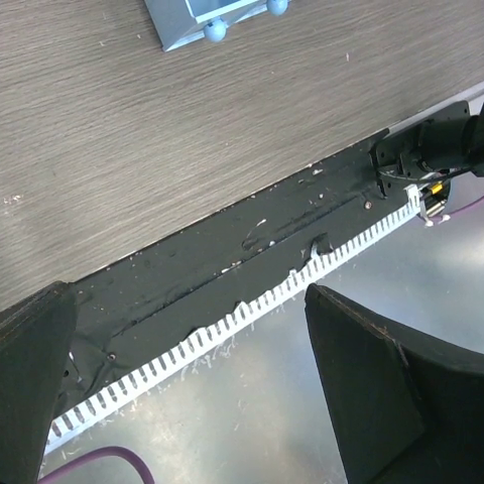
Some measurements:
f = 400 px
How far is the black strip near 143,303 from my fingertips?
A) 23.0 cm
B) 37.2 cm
A

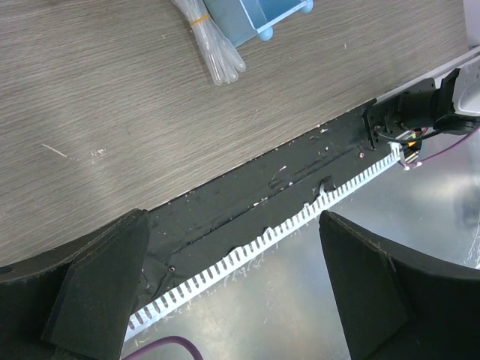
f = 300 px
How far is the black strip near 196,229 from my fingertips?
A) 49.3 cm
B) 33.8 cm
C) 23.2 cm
C

